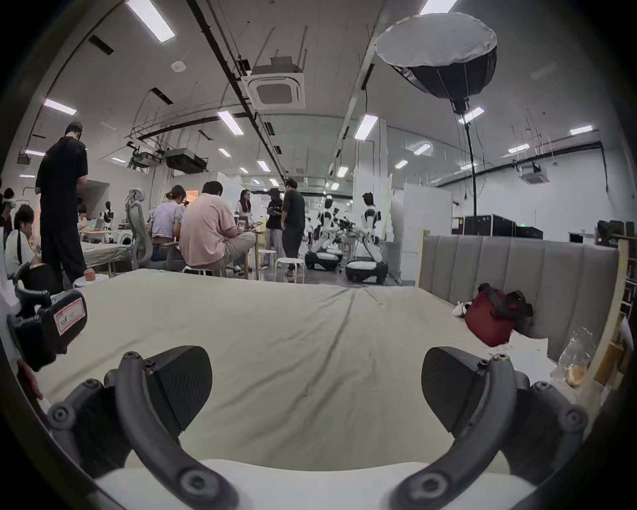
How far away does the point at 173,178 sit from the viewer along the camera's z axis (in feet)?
17.55

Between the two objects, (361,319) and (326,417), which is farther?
(361,319)

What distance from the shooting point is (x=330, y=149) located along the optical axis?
6928 millimetres

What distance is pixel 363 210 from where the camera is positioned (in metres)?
3.08

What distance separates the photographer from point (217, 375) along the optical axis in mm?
299

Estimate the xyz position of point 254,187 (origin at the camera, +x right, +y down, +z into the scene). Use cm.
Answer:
(-267.2, -285.4, 736.8)

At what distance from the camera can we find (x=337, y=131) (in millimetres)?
5829

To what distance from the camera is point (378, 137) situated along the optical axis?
5450 millimetres

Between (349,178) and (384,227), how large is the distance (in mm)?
4514

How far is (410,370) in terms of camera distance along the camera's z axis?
13.93 inches

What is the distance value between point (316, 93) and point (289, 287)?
5.60 m

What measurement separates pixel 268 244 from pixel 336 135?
5.11 meters

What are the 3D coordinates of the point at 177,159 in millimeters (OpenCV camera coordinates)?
(-4774, -3246, 4687)

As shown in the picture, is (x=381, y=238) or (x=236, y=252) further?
(x=381, y=238)

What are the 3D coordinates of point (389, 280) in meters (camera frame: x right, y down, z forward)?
(1.258, 0.449, 3.196)

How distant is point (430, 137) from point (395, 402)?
320.35 inches

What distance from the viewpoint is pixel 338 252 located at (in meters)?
4.42

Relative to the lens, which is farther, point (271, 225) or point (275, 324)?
point (271, 225)

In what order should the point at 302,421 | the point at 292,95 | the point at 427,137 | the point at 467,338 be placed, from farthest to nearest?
1. the point at 427,137
2. the point at 292,95
3. the point at 467,338
4. the point at 302,421

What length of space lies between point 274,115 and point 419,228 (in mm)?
5694

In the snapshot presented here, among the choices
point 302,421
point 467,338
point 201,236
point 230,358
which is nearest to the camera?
point 302,421

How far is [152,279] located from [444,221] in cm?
383.7

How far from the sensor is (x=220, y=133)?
17.706ft
